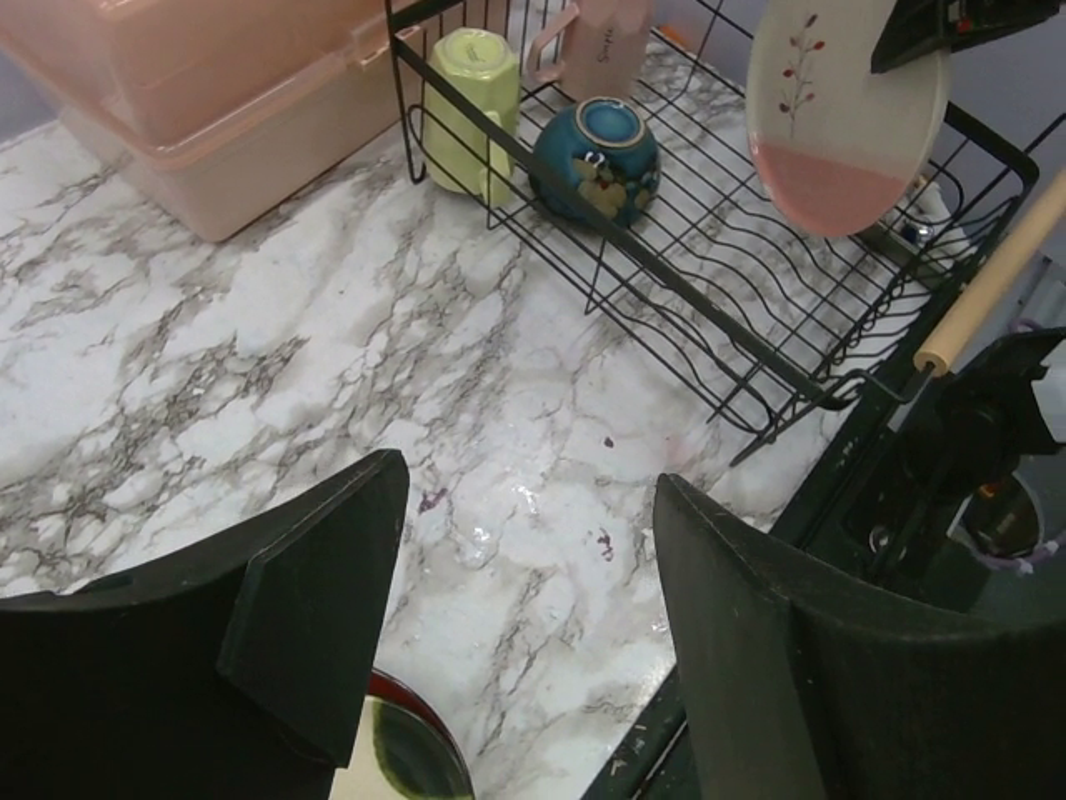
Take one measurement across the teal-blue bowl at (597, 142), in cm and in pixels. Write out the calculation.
Real size ≈ 10.7 cm
Edge pixels: (561, 111), (655, 194)
Apparent size = √((655 - 561)² + (194 - 111)²) = 125 px
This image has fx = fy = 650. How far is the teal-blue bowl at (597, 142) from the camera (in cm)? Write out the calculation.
Depth = focal length × real size / apparent size = 650 × 10.7 / 125 = 55.6 cm
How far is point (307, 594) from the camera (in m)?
0.100
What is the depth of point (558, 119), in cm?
56.0
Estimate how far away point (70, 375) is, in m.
0.487
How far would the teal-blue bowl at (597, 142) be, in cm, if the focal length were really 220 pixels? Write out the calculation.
Depth = focal length × real size / apparent size = 220 × 10.7 / 125 = 18.8 cm
